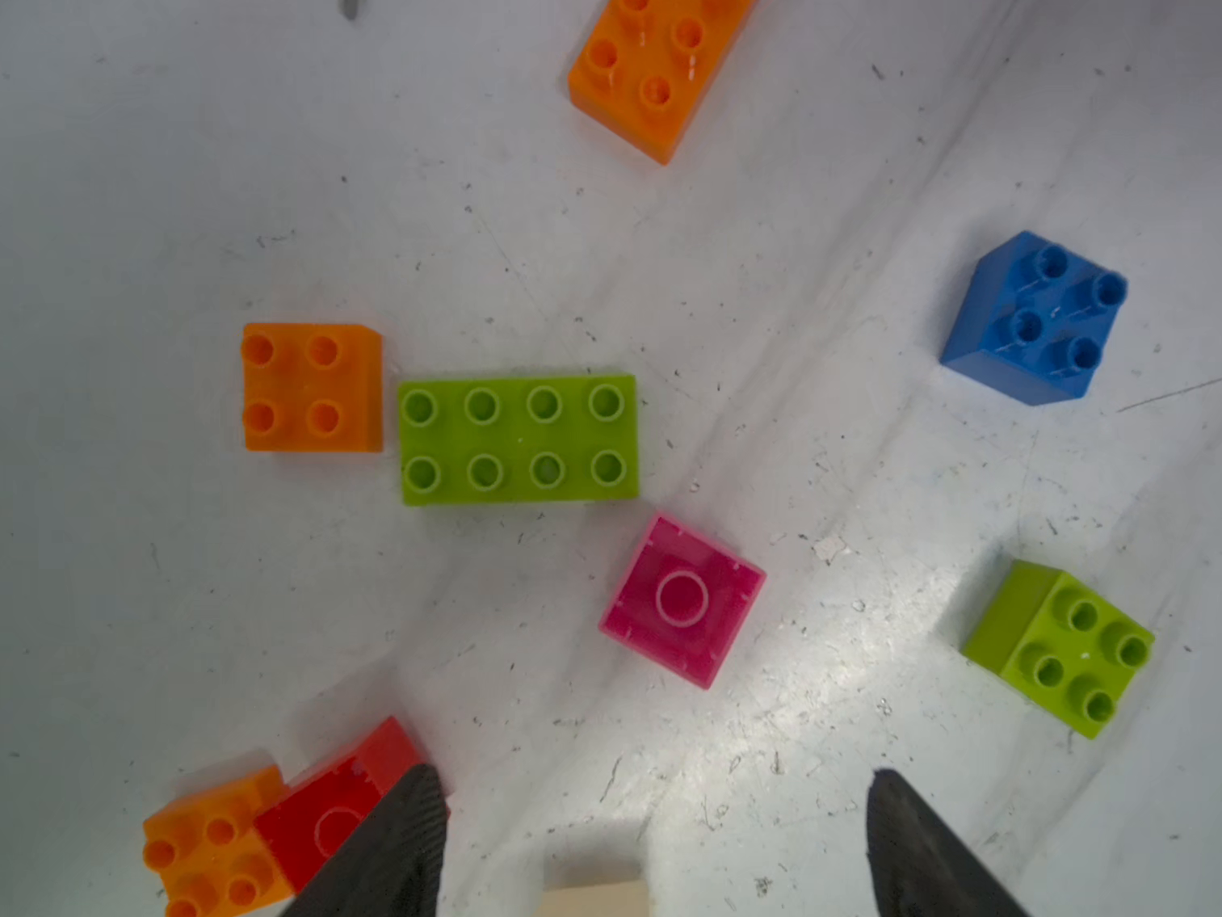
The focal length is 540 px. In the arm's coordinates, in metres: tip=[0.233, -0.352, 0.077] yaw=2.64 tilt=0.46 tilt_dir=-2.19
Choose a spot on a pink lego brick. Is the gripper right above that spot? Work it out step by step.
Pink lego brick: at (690, 587)
Where the gripper would land: (648, 672)
Gap right in the picture ≈ 0.011 m
Gap up in the picture ≈ 0.026 m
Picture right, in the arm's axes = (cos(yaw), sin(yaw)) = (cos(2.64), sin(2.64)) = (-0.877, 0.481)
Picture up, in the arm's axes = (-sin(yaw), cos(yaw)) = (-0.481, -0.877)
Move = gap right · picture right + gap up · picture up = 0.011 · (-0.877, 0.481) + 0.026 · (-0.481, -0.877) = (-0.022, -0.018) m
New position = tip + move = (0.233, -0.352) + (-0.022, -0.018) = (0.211, -0.370) m
Distance to move = √((-0.022)² + (-0.018)²) = 0.028 m
Lined up (within 0.02 m)? 0.028 ≥ 0.02, so no
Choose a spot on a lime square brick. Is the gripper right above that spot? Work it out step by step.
Lime square brick: at (1056, 637)
Where the gripper would land: (648, 672)
Gap right in the picture ≈ 0.105 m
Gap up in the picture ≈ 0.013 m
Picture right, in the arm's axes = (cos(yaw), sin(yaw)) = (cos(2.64), sin(2.64)) = (-0.877, 0.481)
Picture up, in the arm's axes = (-sin(yaw), cos(yaw)) = (-0.481, -0.877)
Move = gap right · picture right + gap up · picture up = 0.105 · (-0.877, 0.481) + 0.013 · (-0.481, -0.877) = (-0.098, 0.039) m
New position = tip + move = (0.233, -0.352) + (-0.098, 0.039) = (0.135, -0.313) m
Distance to move = √((-0.098)² + 0.039²) = 0.105 m
Lined up (within 0.02 m)? 0.105 ≥ 0.02, so no
